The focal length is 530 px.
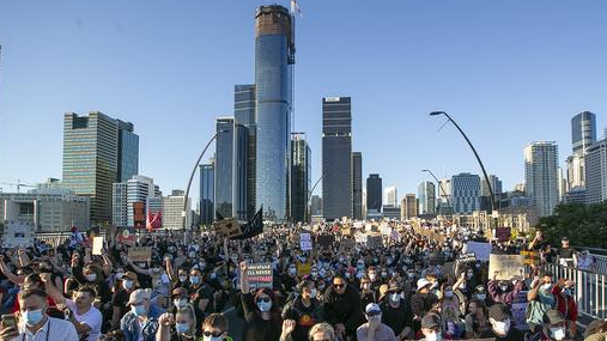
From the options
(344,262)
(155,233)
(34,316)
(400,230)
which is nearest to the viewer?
(34,316)

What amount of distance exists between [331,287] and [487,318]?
2608 millimetres

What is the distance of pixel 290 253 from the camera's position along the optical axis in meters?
24.1

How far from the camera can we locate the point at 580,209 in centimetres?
3494

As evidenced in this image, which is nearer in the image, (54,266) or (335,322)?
(335,322)

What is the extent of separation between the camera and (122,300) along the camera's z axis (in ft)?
28.6

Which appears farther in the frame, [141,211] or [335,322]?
[141,211]

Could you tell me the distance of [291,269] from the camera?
1572cm

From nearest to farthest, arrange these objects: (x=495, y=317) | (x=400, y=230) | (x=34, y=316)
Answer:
(x=34, y=316) → (x=495, y=317) → (x=400, y=230)

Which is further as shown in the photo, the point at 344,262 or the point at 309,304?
the point at 344,262

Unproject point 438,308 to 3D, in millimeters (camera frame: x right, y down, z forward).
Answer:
(1983, 2019, 7685)

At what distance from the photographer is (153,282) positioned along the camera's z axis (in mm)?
11592

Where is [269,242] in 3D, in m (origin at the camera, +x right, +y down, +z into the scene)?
(-2.39, 5.18, 38.37)

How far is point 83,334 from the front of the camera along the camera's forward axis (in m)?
6.41

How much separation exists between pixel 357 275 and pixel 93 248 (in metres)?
7.30

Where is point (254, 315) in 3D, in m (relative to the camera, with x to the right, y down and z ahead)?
(-0.64, 1.91, 7.00)

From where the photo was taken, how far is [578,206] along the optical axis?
36.4m

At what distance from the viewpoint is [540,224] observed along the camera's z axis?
3958 centimetres

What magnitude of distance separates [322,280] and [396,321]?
5105mm

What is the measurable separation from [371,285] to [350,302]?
271 centimetres

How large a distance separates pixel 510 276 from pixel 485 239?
16.0m

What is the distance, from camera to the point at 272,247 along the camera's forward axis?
32323mm

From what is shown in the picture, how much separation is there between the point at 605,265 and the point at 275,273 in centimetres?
949
